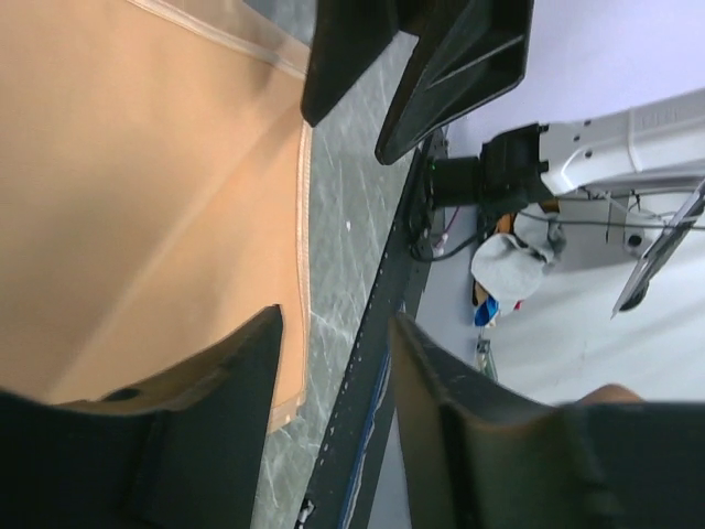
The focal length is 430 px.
How far apart are the spot at pixel (358, 213) and the spot at pixel (365, 338) in real space, point to point?
1. 6.6 cm
2. 20.0 cm
3. 11.5 cm
4. 34.8 cm
Answer: 3
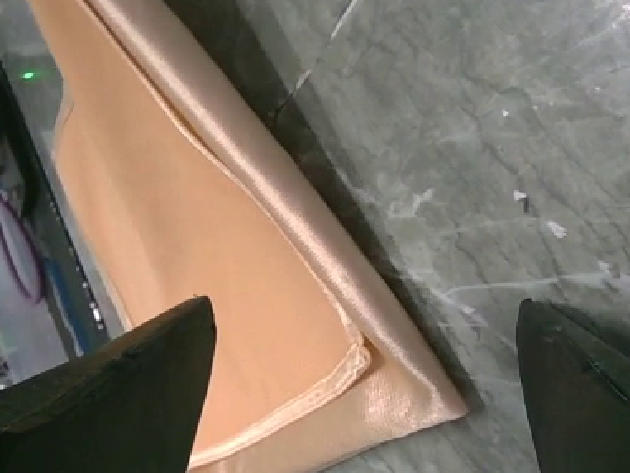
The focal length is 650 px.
How far apart are the spot at pixel (386, 194) and the spot at pixel (124, 195) in real space, point to point?
1. 39.7 cm
2. 8.5 cm
3. 18.3 cm
Answer: 3
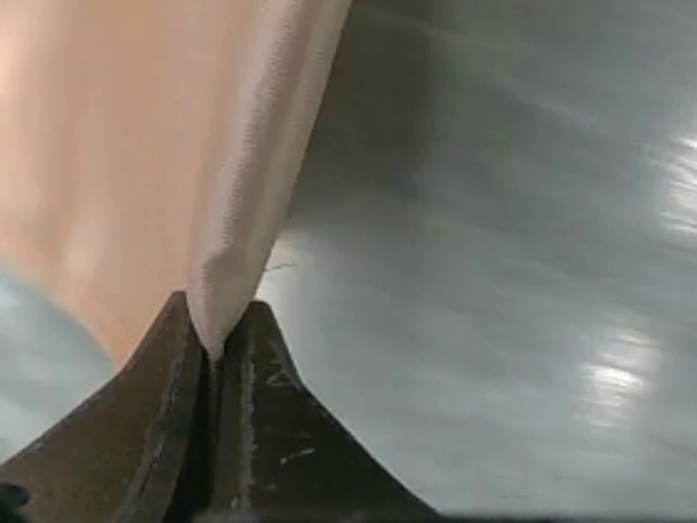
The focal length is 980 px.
How far apart are the spot at pixel (623, 501) and the spot at pixel (402, 432) in real space, point to point?
1. 1.7 cm
2. 7.3 cm
3. 4.5 cm
4. 2.8 cm
Answer: 3
